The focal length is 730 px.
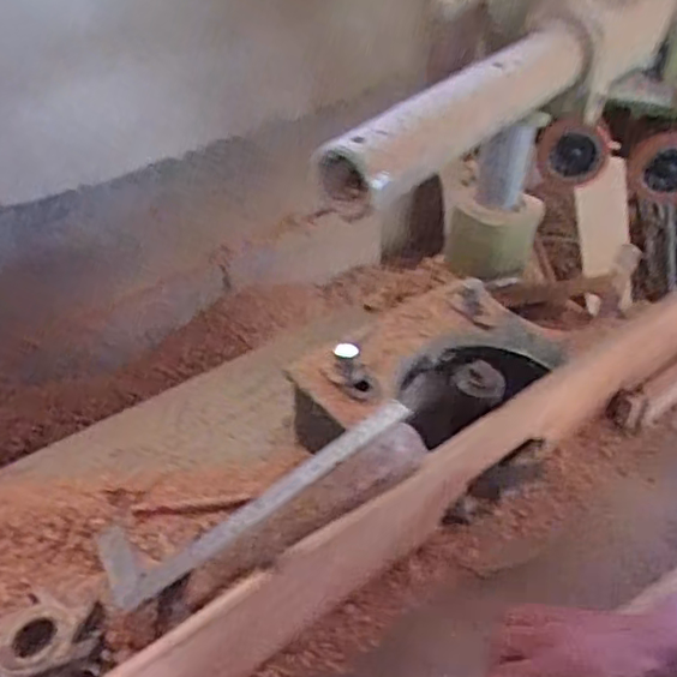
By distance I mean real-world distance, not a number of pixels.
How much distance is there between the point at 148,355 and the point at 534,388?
100.2 cm

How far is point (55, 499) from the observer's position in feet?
2.40

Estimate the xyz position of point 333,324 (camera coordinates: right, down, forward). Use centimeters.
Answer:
(-0.7, -1.8, 93.8)

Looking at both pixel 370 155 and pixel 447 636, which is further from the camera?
pixel 447 636

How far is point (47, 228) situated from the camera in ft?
4.20

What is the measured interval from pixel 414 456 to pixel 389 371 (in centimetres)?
26.3

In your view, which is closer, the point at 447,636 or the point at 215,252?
the point at 447,636

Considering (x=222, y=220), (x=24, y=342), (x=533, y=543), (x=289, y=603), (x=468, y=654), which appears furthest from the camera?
(x=222, y=220)

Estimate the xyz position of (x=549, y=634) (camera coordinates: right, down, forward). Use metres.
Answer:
(0.164, 0.231, 0.564)

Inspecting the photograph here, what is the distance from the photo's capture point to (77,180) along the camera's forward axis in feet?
4.08

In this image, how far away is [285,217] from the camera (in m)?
1.57

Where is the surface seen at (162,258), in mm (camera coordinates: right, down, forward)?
(-348, -158, 1462)

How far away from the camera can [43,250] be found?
130.2 cm

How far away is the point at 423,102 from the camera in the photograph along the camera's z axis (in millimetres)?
555

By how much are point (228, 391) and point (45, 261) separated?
0.61 m

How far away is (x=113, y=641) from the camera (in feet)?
2.02

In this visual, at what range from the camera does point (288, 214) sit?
5.159 ft

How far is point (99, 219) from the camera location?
133.1cm

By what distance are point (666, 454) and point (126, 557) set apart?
575 mm

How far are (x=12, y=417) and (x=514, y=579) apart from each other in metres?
1.03

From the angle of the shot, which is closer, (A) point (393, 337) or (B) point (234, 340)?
(A) point (393, 337)

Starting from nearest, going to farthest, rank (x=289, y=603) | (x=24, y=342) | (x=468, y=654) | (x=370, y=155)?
1. (x=370, y=155)
2. (x=289, y=603)
3. (x=468, y=654)
4. (x=24, y=342)

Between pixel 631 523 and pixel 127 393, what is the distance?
105.1 cm
